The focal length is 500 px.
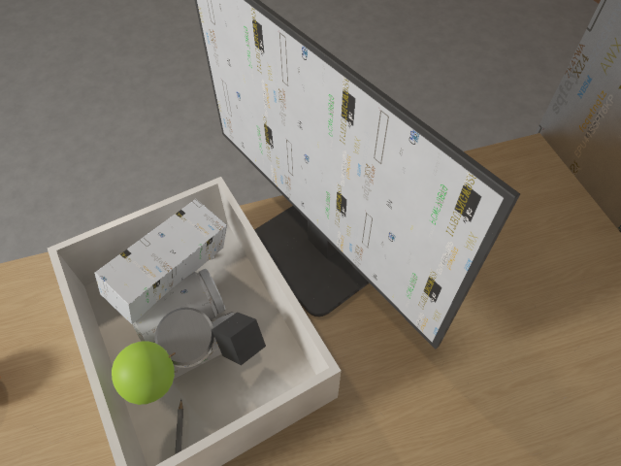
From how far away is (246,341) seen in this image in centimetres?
71.8

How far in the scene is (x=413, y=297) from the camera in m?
0.685

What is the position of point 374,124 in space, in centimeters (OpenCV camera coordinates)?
(6.9, -11.8, 54.3)

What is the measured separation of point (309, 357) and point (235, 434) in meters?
0.182

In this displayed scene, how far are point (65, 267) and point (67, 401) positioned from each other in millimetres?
208

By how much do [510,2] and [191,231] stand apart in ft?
9.397

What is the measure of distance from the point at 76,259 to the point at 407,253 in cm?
54.5

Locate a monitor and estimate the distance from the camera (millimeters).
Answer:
(349, 174), 645 millimeters

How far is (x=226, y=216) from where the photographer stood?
3.051 ft

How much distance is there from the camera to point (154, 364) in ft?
2.131

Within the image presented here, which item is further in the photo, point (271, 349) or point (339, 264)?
point (339, 264)

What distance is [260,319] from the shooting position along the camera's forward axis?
2.764ft

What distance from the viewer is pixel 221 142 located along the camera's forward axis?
227.5 cm

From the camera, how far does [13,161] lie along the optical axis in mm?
2216

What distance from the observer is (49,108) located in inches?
95.09

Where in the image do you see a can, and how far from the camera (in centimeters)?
(185, 336), 72.7 centimeters

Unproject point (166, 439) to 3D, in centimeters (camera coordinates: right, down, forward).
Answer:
(-21.3, 30.4, 73.4)

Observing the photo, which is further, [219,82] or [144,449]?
[219,82]
